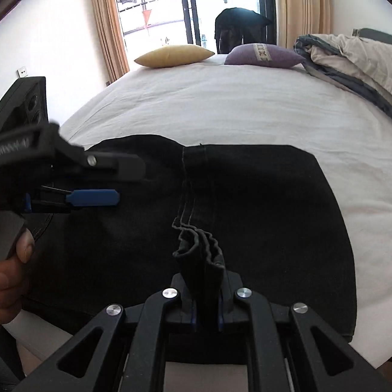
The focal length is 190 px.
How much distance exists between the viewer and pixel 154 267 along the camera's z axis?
0.16m

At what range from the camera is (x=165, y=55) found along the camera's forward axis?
2.314 feet

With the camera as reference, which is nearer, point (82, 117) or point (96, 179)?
point (96, 179)

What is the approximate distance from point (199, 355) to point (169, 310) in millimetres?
91

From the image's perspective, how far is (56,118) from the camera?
1.18m

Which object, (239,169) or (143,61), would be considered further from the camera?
(143,61)

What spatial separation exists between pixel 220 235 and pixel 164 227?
0.06m

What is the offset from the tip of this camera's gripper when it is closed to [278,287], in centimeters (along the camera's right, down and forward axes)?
(6.6, 3.5, 1.0)

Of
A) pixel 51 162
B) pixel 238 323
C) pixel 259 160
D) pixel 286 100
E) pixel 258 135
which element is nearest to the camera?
pixel 238 323

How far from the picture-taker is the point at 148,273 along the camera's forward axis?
0.16 m

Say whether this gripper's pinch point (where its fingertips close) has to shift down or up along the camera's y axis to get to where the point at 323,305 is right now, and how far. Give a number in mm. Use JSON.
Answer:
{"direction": "down", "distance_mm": 54}

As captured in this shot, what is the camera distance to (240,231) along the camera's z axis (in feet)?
0.58

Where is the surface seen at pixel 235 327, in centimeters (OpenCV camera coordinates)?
(1.7, 5.6, 6.4)

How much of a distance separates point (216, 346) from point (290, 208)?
0.15 meters

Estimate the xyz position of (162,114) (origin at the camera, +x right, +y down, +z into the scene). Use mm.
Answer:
(-73, -180, 378)

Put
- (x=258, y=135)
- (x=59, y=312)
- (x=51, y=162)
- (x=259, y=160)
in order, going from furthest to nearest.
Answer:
(x=258, y=135), (x=259, y=160), (x=59, y=312), (x=51, y=162)

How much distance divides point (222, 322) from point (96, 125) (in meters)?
0.50

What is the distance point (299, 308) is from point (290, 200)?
5.69 inches

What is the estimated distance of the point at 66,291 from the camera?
14.2cm

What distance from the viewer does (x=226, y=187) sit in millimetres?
205

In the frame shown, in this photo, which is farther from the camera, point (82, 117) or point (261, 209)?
point (82, 117)

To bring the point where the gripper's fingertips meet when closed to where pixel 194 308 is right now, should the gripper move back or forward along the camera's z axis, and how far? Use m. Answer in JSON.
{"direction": "back", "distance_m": 0.053}

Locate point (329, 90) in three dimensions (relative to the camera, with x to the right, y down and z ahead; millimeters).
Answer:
(525, -435, 505)

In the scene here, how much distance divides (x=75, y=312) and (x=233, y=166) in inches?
9.21

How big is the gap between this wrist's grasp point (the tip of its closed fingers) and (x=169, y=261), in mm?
52

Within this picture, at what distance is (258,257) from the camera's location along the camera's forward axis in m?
0.16

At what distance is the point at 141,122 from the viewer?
36.7cm
